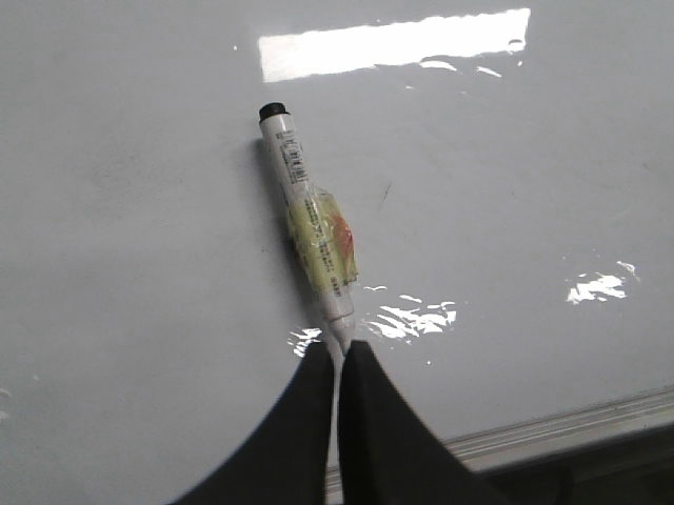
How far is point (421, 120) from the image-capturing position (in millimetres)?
282

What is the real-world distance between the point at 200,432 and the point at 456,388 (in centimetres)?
12.6

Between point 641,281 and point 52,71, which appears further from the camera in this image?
point 641,281

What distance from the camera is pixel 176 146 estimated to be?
258mm

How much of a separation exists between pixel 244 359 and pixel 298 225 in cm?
7.0

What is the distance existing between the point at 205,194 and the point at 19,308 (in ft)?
0.317

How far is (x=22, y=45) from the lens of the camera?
251 mm

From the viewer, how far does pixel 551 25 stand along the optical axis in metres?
0.304

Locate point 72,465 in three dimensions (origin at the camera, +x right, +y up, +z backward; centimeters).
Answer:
(-11.7, -10.3, -23.0)

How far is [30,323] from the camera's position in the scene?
0.772ft

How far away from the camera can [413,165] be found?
0.277 meters

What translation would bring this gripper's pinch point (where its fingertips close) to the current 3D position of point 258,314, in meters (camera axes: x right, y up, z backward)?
(-0.038, -0.007, -0.137)

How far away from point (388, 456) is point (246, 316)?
0.188m

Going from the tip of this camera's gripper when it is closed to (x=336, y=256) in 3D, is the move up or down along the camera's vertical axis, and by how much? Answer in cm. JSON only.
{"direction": "up", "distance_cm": 2.1}

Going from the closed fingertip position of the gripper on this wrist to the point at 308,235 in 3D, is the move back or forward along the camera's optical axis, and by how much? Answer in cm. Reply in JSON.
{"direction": "forward", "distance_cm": 12.2}

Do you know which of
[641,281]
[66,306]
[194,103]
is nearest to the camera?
[66,306]

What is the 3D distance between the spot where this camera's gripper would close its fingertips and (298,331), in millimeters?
142

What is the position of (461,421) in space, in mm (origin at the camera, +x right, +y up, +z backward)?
(62, -95, -263)

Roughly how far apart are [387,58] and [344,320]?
144mm

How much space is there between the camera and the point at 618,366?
28.1cm

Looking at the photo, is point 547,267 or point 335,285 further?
point 547,267

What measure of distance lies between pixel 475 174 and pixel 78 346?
0.215 meters

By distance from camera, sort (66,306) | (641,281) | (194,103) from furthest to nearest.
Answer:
(641,281) → (194,103) → (66,306)

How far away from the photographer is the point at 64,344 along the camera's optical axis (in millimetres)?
237

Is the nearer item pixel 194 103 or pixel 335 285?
pixel 335 285

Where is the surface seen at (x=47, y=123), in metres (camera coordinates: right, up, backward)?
(-0.137, 0.051, -0.249)

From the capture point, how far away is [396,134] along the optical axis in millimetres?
278
